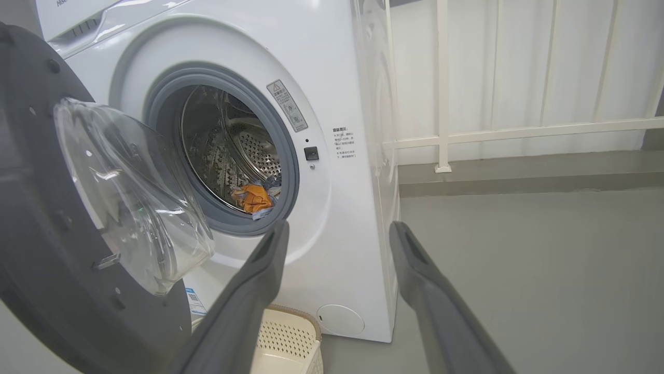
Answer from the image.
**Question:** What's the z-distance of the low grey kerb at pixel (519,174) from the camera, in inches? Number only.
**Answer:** 42.0

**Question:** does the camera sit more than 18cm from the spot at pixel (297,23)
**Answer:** yes

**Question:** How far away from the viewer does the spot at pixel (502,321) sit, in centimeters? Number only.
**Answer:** 57.7

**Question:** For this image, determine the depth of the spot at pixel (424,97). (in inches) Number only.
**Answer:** 47.9

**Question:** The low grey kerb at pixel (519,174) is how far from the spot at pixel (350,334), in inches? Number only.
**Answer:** 39.5

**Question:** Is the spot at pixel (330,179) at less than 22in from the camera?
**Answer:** yes

